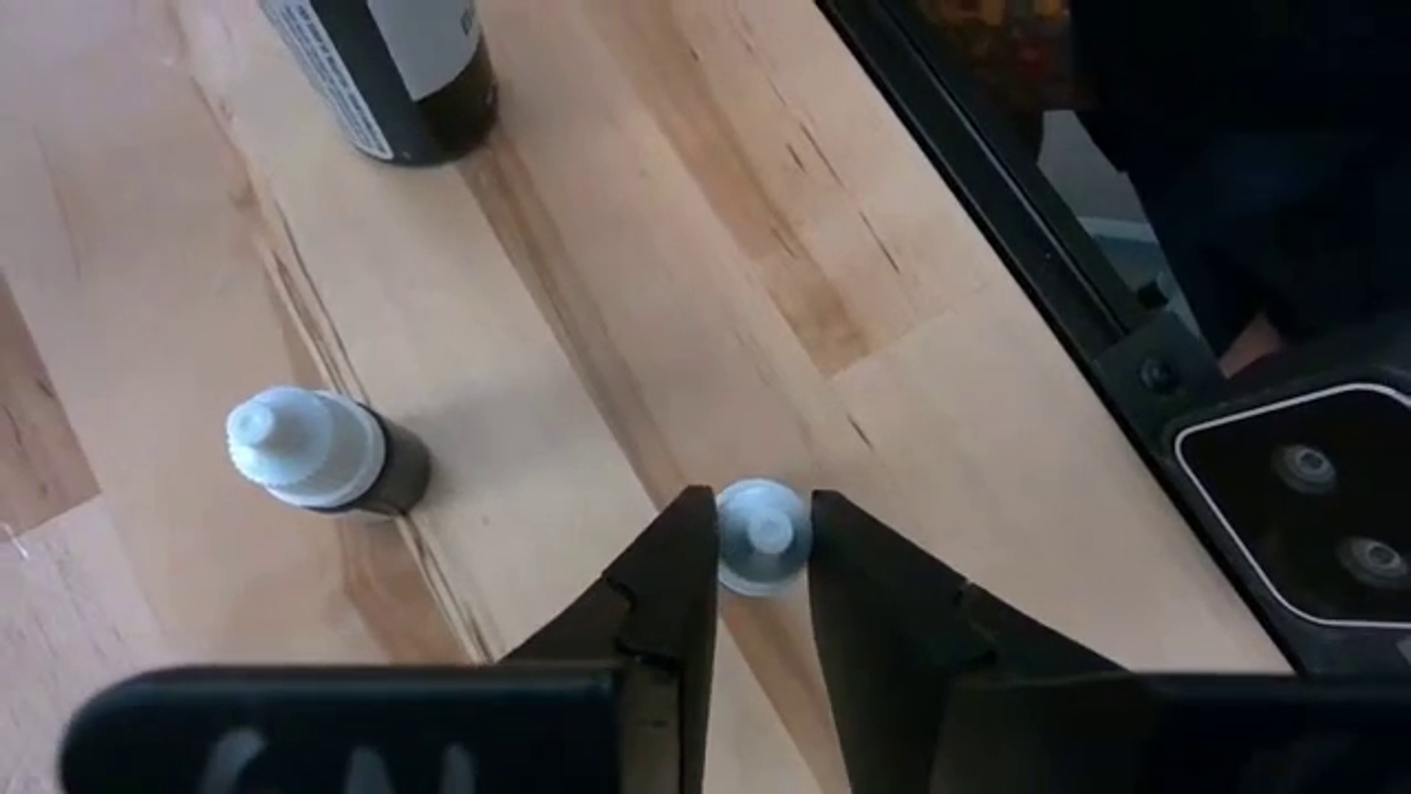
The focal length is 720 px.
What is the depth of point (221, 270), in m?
0.145
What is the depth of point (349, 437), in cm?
10.4
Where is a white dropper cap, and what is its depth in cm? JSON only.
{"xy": [305, 440], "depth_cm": 9.6}
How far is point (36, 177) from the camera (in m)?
0.146
